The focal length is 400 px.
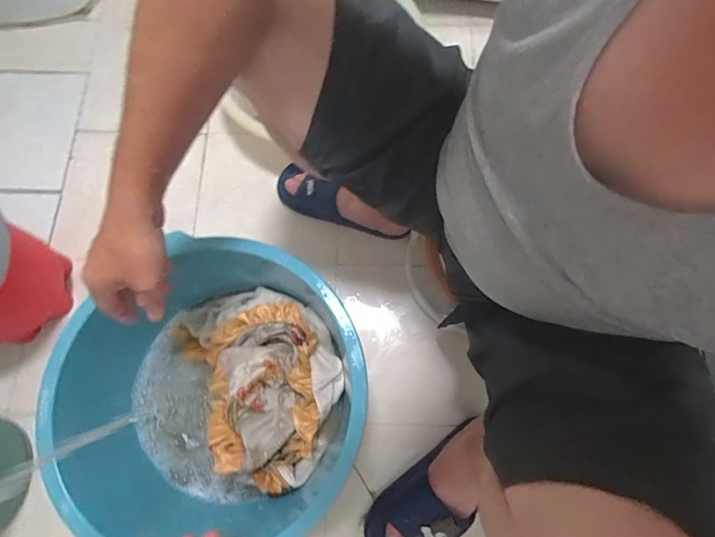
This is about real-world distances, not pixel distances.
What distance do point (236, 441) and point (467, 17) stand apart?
98.2cm

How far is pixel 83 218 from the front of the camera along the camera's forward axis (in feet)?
2.607

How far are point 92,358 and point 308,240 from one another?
0.414 metres

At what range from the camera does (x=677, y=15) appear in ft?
0.545

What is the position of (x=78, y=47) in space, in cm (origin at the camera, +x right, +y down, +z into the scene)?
(-65.0, -51.6, 93.8)

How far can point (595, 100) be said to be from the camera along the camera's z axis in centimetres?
20.4

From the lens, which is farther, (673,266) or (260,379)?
(260,379)

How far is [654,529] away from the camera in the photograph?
23.9 centimetres

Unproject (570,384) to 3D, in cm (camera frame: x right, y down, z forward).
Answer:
(18.7, 10.2, 35.4)

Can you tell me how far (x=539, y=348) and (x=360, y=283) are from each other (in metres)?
0.453

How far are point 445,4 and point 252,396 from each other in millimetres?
919

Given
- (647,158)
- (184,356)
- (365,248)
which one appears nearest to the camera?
(647,158)

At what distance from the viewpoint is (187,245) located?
1.740 ft

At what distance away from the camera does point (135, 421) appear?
2.003 ft

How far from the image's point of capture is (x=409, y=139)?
443 millimetres

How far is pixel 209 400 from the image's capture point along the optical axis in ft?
2.043

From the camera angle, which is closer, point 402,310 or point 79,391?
point 79,391

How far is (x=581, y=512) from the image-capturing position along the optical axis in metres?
0.263

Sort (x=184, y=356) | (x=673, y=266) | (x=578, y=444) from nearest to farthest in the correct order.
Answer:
(x=673, y=266) < (x=578, y=444) < (x=184, y=356)

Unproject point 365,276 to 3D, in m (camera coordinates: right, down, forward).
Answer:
(0.016, 0.017, 0.806)

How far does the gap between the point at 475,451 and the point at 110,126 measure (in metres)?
0.950

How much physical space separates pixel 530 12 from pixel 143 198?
0.326m

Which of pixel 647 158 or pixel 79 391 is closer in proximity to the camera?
pixel 647 158
